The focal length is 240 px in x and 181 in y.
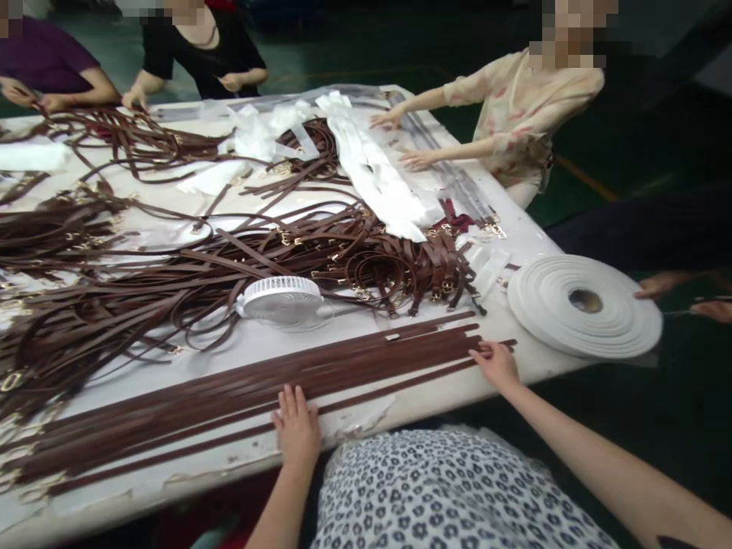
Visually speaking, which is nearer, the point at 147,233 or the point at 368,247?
the point at 368,247

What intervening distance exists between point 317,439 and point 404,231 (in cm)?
70.1

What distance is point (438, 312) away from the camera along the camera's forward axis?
0.676 metres

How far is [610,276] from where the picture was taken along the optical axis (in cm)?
72.0

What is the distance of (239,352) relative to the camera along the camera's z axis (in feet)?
2.045

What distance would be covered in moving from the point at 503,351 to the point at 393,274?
0.374 meters

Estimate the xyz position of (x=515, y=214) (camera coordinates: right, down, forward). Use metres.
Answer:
(0.553, -0.298, 0.879)

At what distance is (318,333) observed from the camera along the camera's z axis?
25.50 inches

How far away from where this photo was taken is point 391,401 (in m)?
0.539

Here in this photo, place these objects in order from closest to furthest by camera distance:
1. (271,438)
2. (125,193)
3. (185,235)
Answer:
(271,438) < (185,235) < (125,193)

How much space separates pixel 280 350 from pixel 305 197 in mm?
700

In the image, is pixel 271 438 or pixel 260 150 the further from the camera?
pixel 260 150

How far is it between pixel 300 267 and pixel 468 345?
0.535 meters

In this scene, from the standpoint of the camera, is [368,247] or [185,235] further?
[185,235]

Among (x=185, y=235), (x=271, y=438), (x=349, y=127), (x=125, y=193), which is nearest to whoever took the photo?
(x=271, y=438)

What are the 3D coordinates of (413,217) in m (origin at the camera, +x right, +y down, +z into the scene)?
(0.159, -0.255, 0.804)

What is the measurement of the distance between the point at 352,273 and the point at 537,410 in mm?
508

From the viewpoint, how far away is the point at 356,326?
0.649 metres

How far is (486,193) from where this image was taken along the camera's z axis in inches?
36.12

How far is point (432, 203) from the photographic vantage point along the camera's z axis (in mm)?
891

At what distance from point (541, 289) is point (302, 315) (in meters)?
0.660

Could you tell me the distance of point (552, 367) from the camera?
1.978 ft

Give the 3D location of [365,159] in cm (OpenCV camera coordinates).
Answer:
(-0.3, -62.5, 98.8)
